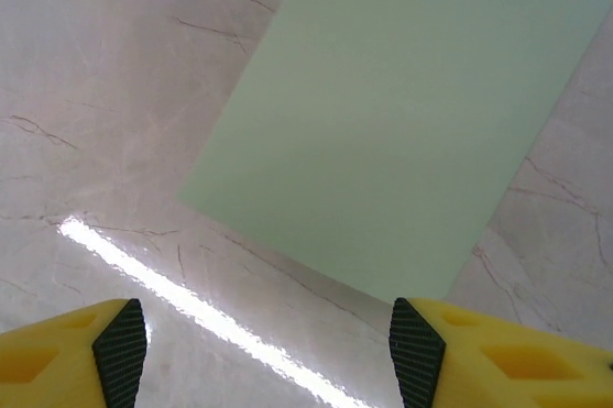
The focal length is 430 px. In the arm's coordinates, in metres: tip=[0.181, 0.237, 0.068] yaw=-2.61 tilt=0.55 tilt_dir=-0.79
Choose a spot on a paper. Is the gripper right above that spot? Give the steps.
Paper: pixel (430, 133)
Going straight down, the gripper lands at: (292, 269)
Error right in the image ≈ 0.043 m
Error up in the image ≈ 0.043 m
Image right, in the arm's axes = (cos(yaw), sin(yaw)) = (cos(-2.61), sin(-2.61)) = (-0.862, -0.507)
Image up, in the arm's axes = (-sin(yaw), cos(yaw)) = (0.507, -0.862)
Move = error right * image right + error up * image up = 0.043 * (-0.862, -0.507) + 0.043 * (0.507, -0.862) = (-0.015, -0.059) m
Goal = tip + move = (0.181, 0.237) + (-0.015, -0.059) = (0.166, 0.178) m
Distance to move = sqrt((-0.015)^2 + (-0.059)^2) = 0.061 m
Lined up (within 0.02 m)? 0.061 >= 0.02, so no
